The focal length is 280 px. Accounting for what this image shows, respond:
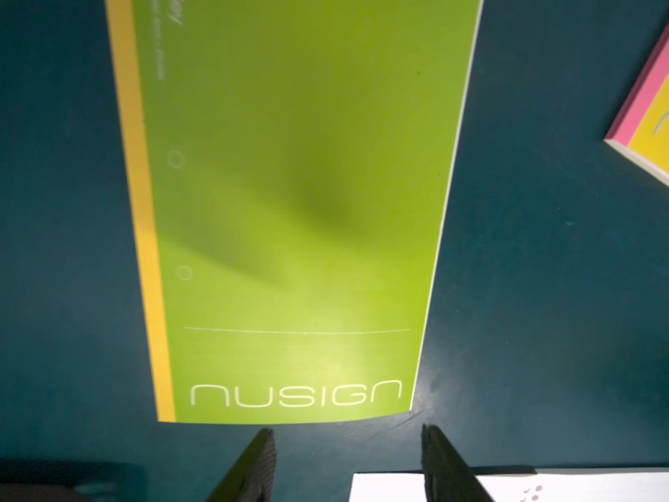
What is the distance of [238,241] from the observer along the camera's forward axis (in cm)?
14.8

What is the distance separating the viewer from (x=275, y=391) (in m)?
0.173

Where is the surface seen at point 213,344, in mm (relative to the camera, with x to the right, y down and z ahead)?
(-68, 50, 162)

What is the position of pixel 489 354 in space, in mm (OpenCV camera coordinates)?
(104, 65, 179)

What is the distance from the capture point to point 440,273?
0.163 metres

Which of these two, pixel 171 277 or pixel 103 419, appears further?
pixel 103 419

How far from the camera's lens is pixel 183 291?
0.499 feet

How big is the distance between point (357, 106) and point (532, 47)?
0.298 feet

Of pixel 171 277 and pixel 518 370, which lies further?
pixel 518 370

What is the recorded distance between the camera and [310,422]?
180 millimetres

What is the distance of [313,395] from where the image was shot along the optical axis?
17.6 centimetres

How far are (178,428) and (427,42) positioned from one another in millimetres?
245

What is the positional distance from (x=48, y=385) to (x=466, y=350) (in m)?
0.247

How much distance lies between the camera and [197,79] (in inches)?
5.05

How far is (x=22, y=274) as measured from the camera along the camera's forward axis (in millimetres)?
147

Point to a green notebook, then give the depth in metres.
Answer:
[300,195], 0.146 metres

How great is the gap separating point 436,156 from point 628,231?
13.5 cm

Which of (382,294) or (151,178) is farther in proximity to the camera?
(382,294)
